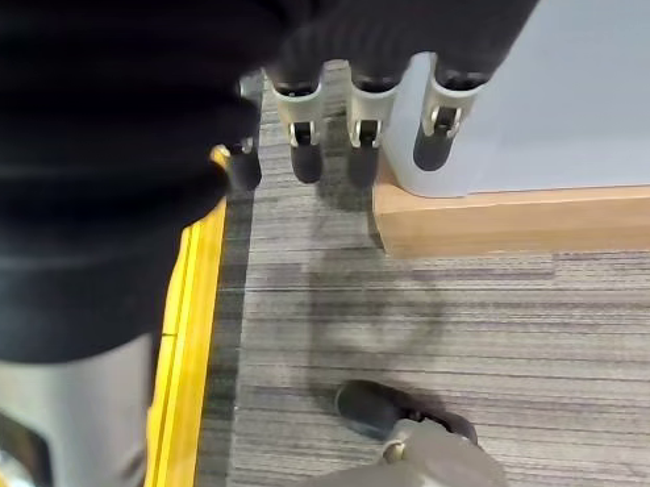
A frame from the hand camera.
Is the separation between the spot at <236, 444> and the camera under 30 cm?
Answer:
No.
Is the separation between the spot at <130, 299> and the camera under 3 cm?
Answer:
No.
Is the separation between the spot at <346, 45> and the camera under 4 cm?
Answer:
No.
Is the separation between the spot at <595, 274> and the camera under 30 cm?
Answer:
No.
Is the separation between the spot at <517, 0> and the camera under 6 cm?
Answer:
No.
Is the separation between the spot at <601, 367> and the camera under 86 cm?
Answer:
Yes.
The spot at <346, 45> and the spot at <130, 299>: distance? A rough figure will do.
Answer:
7 cm.
Straight-line distance, the spot at <601, 367> to the spot at <236, 444>? A rough figure will do.
Answer:
52 cm.
